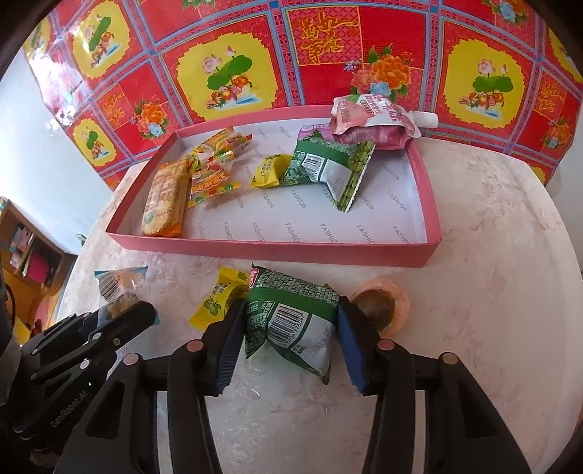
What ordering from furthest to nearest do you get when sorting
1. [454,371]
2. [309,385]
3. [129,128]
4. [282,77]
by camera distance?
[129,128]
[282,77]
[309,385]
[454,371]

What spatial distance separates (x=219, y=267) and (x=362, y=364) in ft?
0.400

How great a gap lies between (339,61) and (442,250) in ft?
0.638

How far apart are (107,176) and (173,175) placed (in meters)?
0.301

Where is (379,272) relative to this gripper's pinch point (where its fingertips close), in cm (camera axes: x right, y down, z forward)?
(5.5, -1.8, 0.7)

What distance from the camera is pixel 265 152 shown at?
0.221m

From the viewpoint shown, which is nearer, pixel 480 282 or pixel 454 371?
pixel 454 371

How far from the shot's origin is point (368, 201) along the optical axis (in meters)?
0.166

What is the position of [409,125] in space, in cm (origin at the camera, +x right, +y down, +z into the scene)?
(10.0, -10.2, 15.4)

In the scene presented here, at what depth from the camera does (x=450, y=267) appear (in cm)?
12.8

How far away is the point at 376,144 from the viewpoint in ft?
0.534

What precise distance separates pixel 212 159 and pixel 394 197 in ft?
0.563

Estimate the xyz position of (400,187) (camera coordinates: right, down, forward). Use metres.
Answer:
(0.089, -0.047, 0.167)

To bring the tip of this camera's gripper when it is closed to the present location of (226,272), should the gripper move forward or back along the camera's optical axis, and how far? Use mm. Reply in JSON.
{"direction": "forward", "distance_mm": 19}

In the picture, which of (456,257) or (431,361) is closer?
(431,361)

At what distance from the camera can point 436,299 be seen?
119mm

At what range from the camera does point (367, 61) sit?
154mm

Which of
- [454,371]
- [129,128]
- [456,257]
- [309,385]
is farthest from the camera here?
[129,128]

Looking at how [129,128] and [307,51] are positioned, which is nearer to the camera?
[307,51]

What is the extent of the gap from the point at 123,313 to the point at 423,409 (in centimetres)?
19.2

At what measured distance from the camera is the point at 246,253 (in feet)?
0.480

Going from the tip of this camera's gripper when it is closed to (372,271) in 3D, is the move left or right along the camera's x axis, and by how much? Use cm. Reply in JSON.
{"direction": "right", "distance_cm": 5.0}

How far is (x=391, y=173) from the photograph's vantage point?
177mm

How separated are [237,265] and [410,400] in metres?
0.135

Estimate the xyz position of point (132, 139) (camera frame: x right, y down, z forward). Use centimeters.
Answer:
(-25.1, -16.4, 25.5)

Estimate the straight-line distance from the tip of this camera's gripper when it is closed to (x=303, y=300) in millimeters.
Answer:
25

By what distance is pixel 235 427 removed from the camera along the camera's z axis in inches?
3.86
